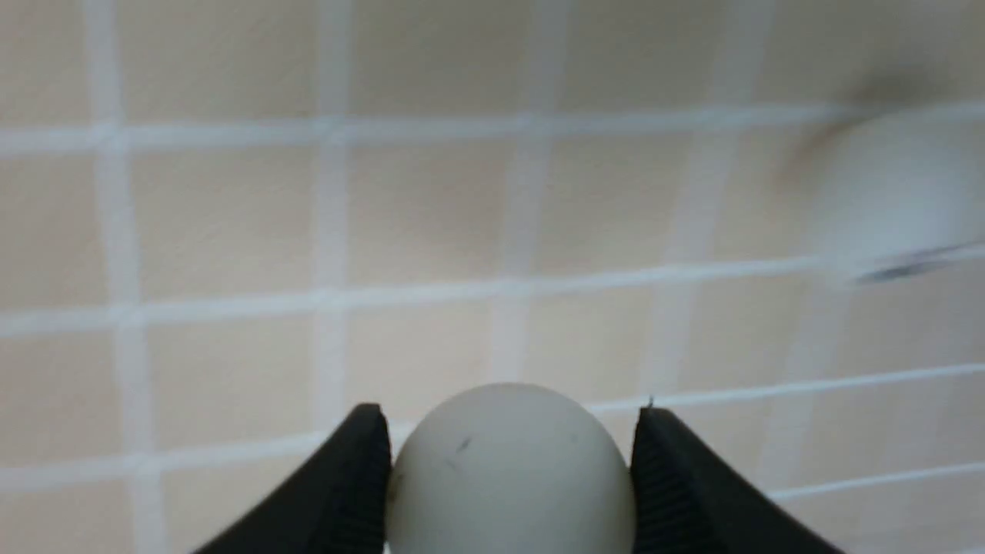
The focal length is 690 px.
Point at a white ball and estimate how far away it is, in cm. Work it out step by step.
Position in the image: (511, 483)
Edges: (393, 468), (627, 468)
Apparent span = 627 − 393 = 234 px
True span ≈ 3.7 cm
Depth = focal length × true span ÷ apparent span = 690 × 3.7 ÷ 234 = 10.9 cm
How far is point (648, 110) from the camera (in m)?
0.168
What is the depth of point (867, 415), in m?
0.221
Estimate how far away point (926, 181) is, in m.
0.188
